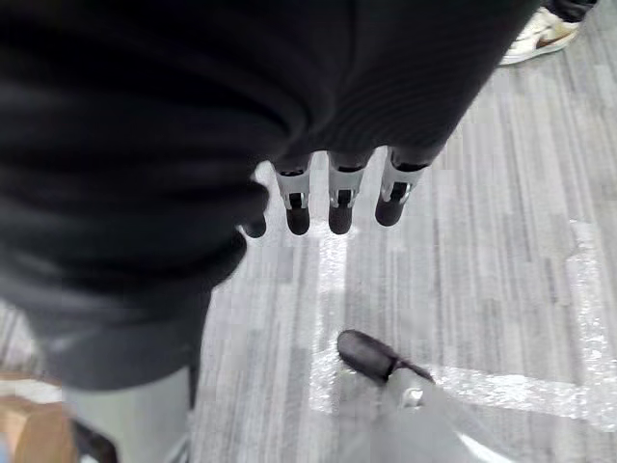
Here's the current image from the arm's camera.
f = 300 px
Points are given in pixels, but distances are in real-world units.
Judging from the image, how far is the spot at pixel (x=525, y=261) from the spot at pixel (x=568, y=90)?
366 mm

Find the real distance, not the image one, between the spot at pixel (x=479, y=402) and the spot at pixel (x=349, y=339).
258 mm

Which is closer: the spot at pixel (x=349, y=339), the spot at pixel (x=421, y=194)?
the spot at pixel (x=349, y=339)

